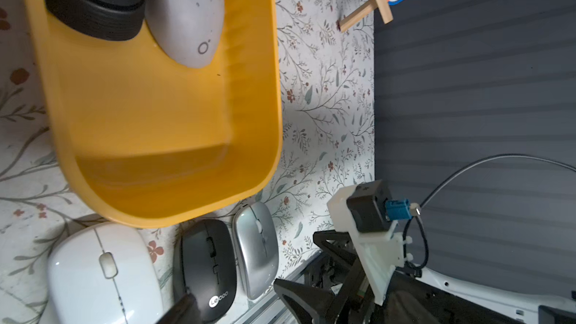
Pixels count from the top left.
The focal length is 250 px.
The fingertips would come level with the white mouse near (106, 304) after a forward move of 3.9 cm.
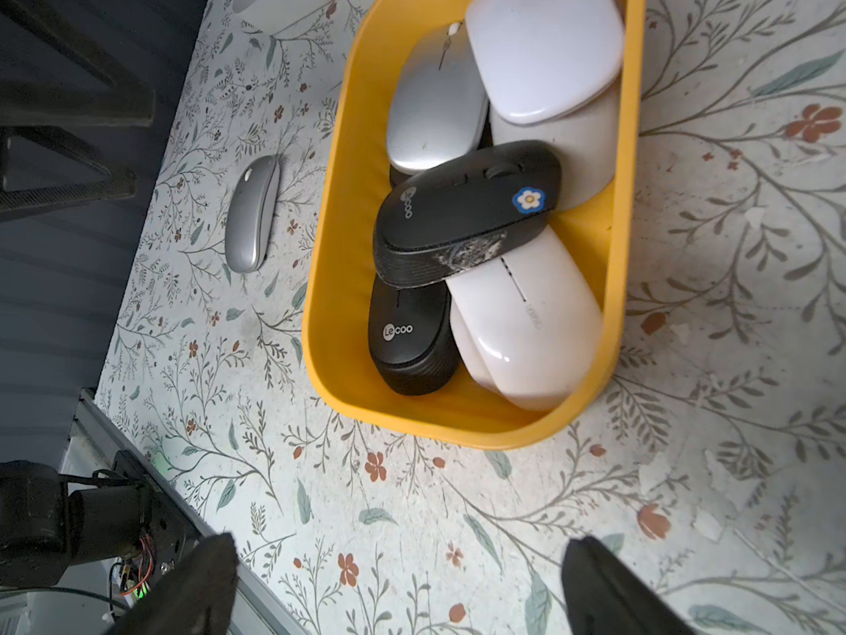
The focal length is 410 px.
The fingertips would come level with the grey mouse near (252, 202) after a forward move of 32.8 cm.
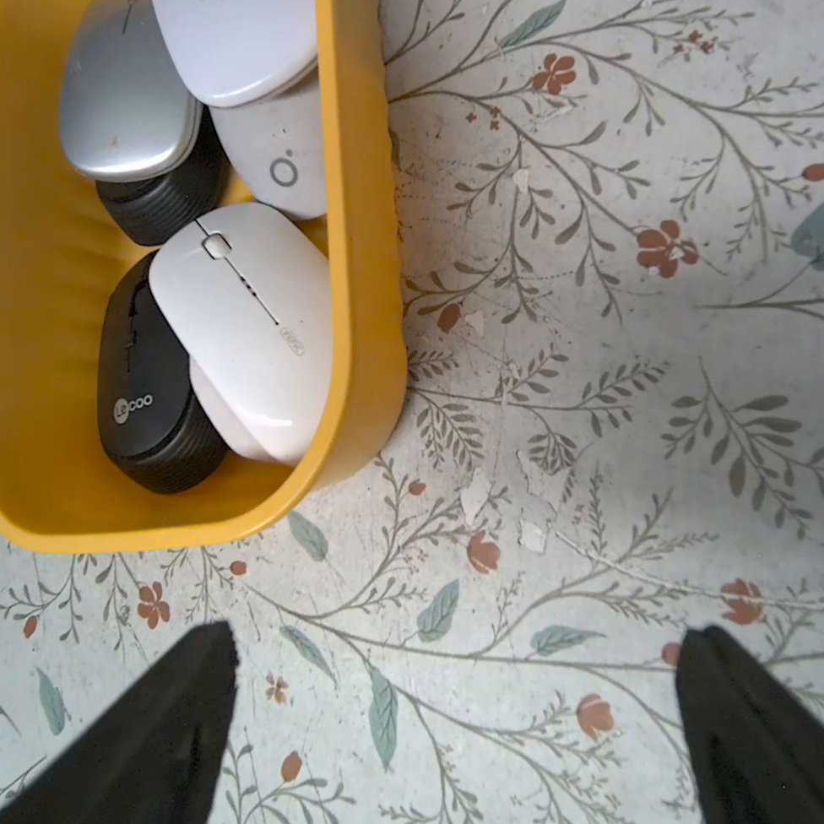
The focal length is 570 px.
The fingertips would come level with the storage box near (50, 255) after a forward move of 16.1 cm.
